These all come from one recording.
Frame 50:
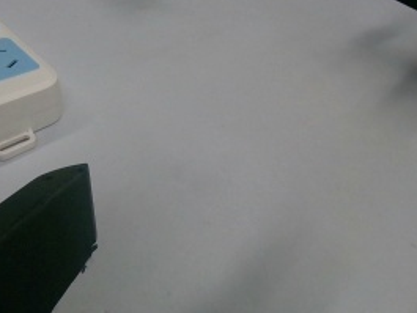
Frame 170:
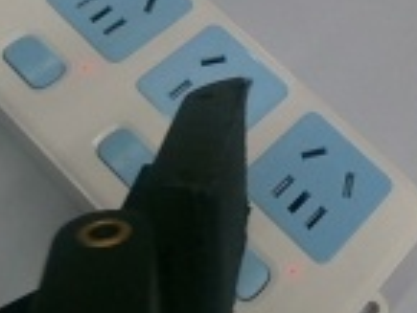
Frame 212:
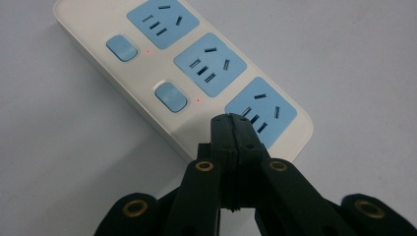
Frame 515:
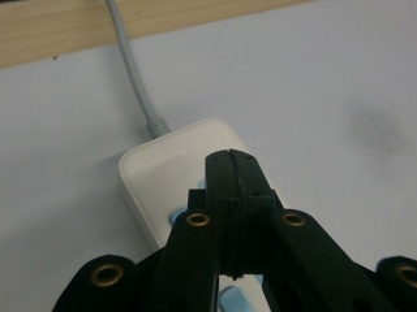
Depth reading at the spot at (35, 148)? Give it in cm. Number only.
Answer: 16.4
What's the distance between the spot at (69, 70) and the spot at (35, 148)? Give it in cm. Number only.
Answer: 6.3
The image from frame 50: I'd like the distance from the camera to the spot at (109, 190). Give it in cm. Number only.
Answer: 18.3
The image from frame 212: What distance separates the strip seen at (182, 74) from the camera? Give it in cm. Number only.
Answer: 12.6
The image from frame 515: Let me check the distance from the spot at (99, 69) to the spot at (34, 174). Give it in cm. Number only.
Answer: 8.8
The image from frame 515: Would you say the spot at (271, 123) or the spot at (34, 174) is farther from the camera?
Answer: spot at (271, 123)
